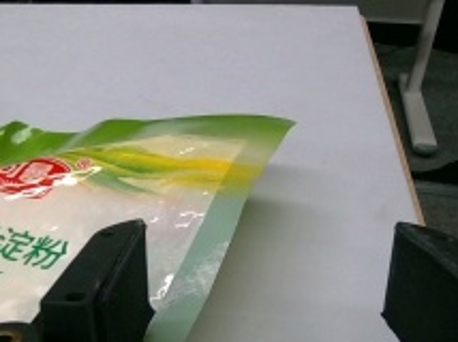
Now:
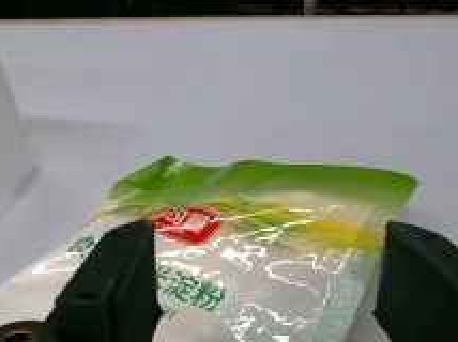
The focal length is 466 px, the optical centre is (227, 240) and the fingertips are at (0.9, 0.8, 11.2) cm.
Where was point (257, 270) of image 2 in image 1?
[109, 217]
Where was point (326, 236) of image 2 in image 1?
[191, 173]
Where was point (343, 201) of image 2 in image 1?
[212, 140]
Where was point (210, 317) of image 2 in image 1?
[46, 275]
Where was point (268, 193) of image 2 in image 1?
[128, 140]
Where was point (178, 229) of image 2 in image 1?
[13, 182]
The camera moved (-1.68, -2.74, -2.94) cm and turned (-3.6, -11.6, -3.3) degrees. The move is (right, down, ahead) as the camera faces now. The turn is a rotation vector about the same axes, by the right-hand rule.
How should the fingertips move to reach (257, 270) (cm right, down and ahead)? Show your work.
Match in image 1: (109, 217)
Lens distortion: small
With the camera's turn undone = (109, 217) rotated by (3.6, 11.6, 3.3) degrees = (208, 185)
Shift in y = 185 - 270 = -85 px
Pixels from centre = 185 - 240 = -55 px
Depth = (focal length * move down - pixels from centre * move ahead) / shift = (466 * (-2.74) - (-55) * (-2.94)) / (-85) = (-1276.84 - 161.7) / (-85) = -1438.54 / (-85) = 16.9 cm
Right of the camera = (x - centre x) * depth / focal length = (257 - 227) * 16.9 / 466 = 1.1 cm
Down from the camera = (y - centre y) * depth / focal length = (270 - 240) * 16.9 / 466 = 1.1 cm
From the fingertips = (right, down, depth) - fingertips = (1.1, 1.1, 16.9) - (0.9, 0.8, 11.2) = (0.2, 0.3, 5.7) cm
Between the fingers? no
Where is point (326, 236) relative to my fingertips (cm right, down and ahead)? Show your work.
Match in image 1: (191, 173)
Lens distortion: small
With the camera's turn undone = (191, 173) rotated by (3.6, 11.6, 3.3) degrees = (291, 143)
Shift in y = 143 - 236 = -93 px
Pixels from centre = 143 - 240 = -97 px
Depth = (focal length * move down - pixels from centre * move ahead) / shift = (466 * (-2.74) - (-97) * (-2.94)) / (-93) = (-1276.84 - 285.18) / (-93) = -1562.02 / (-93) = 16.8 cm
Right of the camera = (x - centre x) * depth / focal length = (326 - 227) * 16.8 / 466 = 3.6 cm
Down from the camera = (y - centre y) * depth / focal length = (236 - 240) * 16.8 / 466 = -0.1 cm
From the fingertips = (right, down, depth) - fingertips = (3.6, -0.1, 16.8) - (0.9, 0.8, 11.2) = (2.7, -0.9, 5.6) cm
Between the fingers? no
